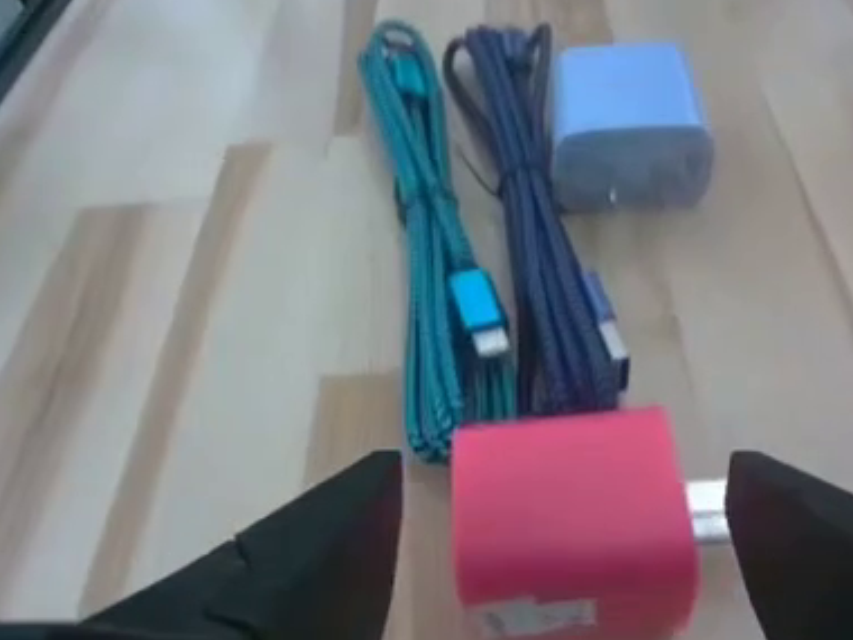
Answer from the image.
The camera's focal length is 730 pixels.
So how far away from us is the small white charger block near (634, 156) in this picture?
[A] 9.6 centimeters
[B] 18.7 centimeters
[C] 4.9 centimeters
[B]
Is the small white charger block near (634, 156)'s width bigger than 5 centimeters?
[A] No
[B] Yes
[A]
